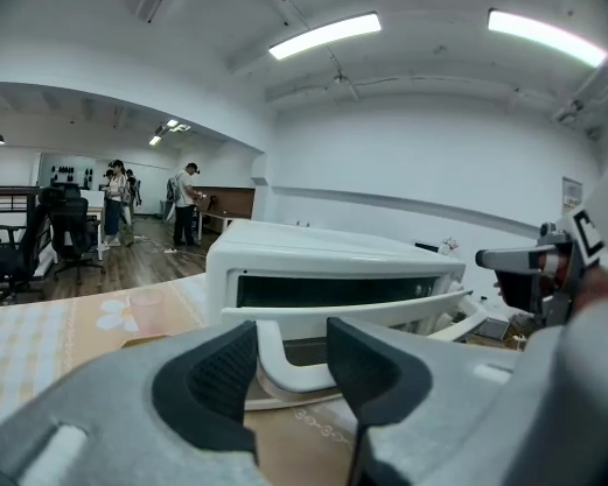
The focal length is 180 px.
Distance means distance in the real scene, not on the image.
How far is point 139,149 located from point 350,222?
5.713 meters

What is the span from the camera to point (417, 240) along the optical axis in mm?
1879

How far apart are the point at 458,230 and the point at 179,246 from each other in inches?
185.53

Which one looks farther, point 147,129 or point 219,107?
point 147,129

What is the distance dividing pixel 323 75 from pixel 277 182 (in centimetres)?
206.2

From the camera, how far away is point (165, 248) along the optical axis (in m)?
2.758

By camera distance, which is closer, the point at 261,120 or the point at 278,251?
the point at 278,251

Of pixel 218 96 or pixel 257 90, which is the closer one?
pixel 218 96

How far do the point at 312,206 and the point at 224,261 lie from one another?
9.892ft

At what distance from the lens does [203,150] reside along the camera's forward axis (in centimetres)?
447.0

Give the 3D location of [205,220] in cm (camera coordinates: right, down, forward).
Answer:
(-293.7, -65.6, 480.7)

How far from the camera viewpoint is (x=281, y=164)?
3.231 meters

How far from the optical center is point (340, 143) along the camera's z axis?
2.601 m

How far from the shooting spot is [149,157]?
11.926 ft

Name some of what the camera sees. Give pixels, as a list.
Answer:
- door handle (289, 378)

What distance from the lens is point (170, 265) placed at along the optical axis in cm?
220.2

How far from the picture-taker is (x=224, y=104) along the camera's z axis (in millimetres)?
2184

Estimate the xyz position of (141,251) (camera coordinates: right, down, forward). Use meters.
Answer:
(-2.814, 0.170, 2.378)
